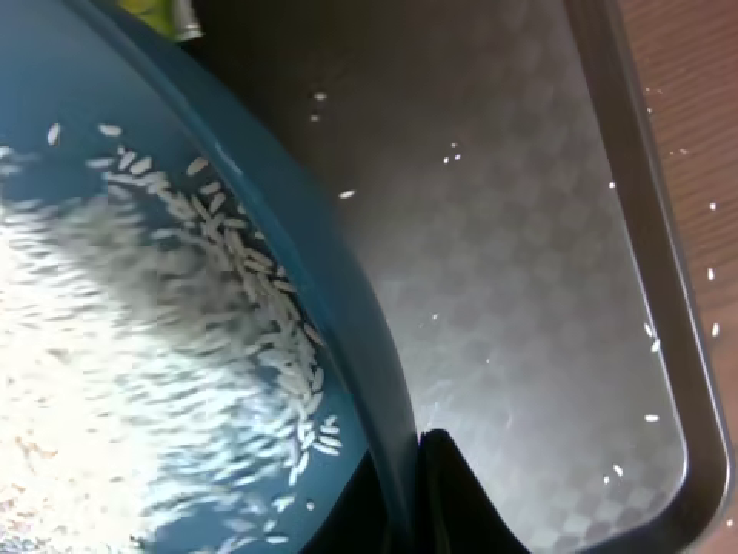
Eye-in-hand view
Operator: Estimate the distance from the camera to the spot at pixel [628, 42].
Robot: The z-distance from the camera to the spot at pixel [628, 42] is 20.6 cm.
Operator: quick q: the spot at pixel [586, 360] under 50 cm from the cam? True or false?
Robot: true
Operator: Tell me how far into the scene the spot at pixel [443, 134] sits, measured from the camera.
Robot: Judging by eye, the spot at pixel [443, 134] is 20.9 cm from the camera.
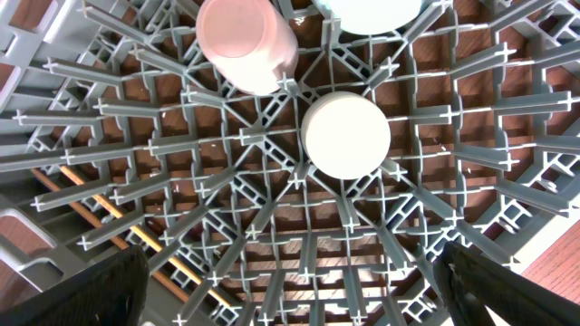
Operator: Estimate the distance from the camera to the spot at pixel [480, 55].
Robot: The z-distance from the camera to the spot at pixel [480, 55] is 22.1 cm.
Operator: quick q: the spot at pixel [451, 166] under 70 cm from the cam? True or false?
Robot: true
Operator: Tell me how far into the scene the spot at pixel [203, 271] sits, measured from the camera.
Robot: Judging by eye, the spot at pixel [203, 271] is 32.6 cm from the camera.
